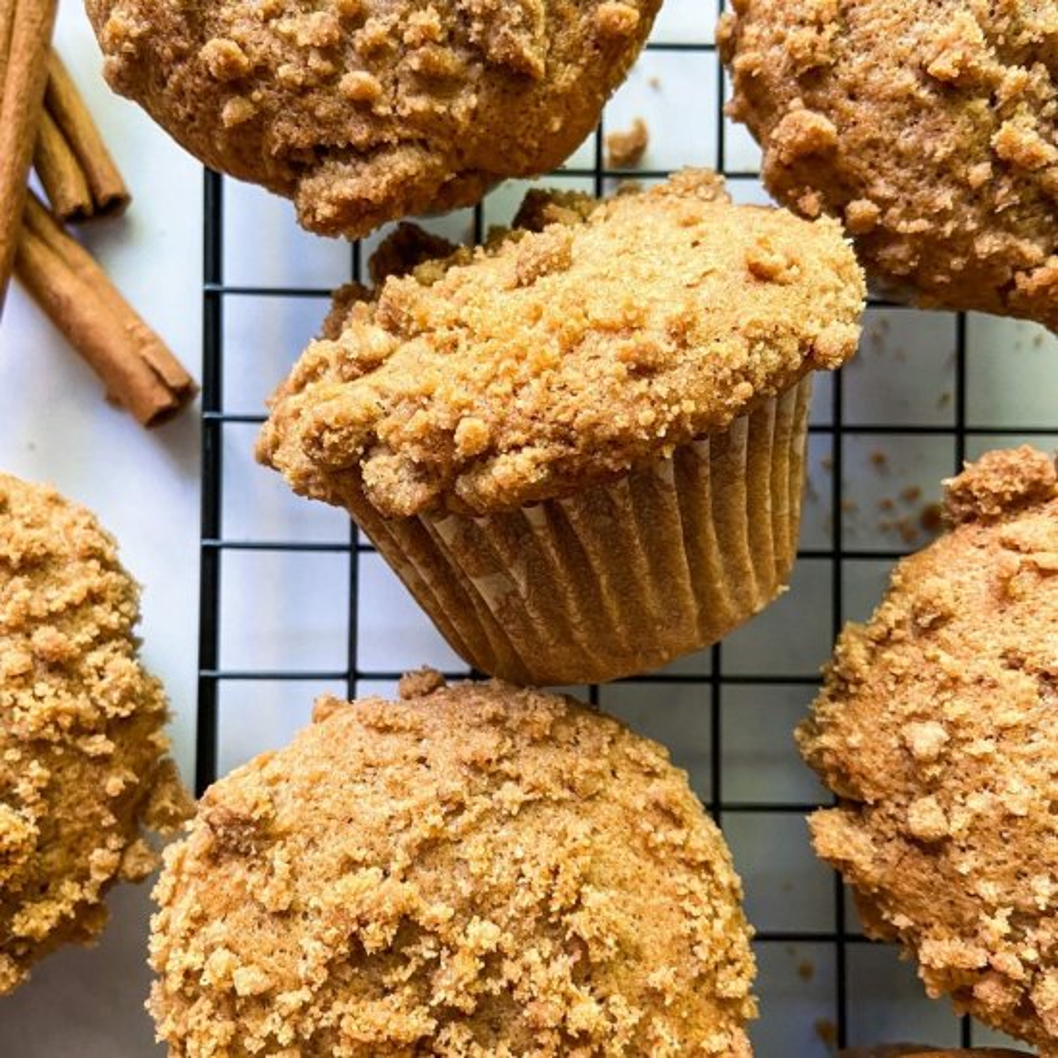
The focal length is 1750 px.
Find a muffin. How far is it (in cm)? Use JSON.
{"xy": [581, 426], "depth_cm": 20.6}
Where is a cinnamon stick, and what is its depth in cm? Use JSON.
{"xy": [99, 320], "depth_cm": 27.9}
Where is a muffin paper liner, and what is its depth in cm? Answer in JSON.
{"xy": [616, 556], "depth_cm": 22.7}
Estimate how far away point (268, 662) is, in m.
0.289
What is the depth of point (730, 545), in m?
0.235
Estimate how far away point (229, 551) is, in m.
0.290
